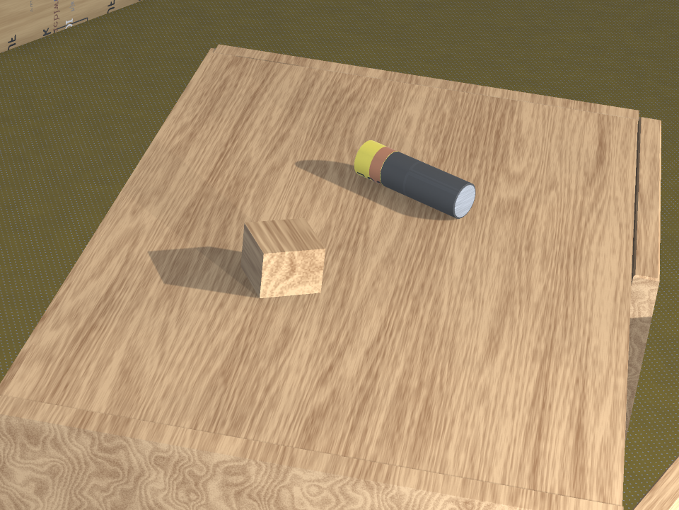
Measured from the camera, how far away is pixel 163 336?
33.11 inches

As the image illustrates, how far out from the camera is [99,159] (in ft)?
13.152

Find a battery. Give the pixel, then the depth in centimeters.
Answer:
(415, 179), 98.0 centimeters

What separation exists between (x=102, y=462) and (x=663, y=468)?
98.31 inches

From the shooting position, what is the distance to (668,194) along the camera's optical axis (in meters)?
4.148

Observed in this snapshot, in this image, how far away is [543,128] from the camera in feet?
3.597

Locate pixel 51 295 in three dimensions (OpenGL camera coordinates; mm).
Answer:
(-562, -79, -3469)

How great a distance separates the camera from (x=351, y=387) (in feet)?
2.684

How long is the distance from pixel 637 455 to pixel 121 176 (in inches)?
54.23

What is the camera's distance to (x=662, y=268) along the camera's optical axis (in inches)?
150.54

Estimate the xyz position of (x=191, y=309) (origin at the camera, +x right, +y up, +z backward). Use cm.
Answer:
(-7.2, -2.7, -86.5)

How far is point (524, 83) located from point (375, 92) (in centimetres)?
357.2

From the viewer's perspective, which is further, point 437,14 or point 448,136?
point 437,14

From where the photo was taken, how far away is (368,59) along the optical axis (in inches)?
184.52

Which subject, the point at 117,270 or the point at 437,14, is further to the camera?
the point at 437,14

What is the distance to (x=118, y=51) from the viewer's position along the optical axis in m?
4.564

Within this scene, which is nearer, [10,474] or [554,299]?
[10,474]

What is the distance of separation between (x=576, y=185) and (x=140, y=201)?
0.255m
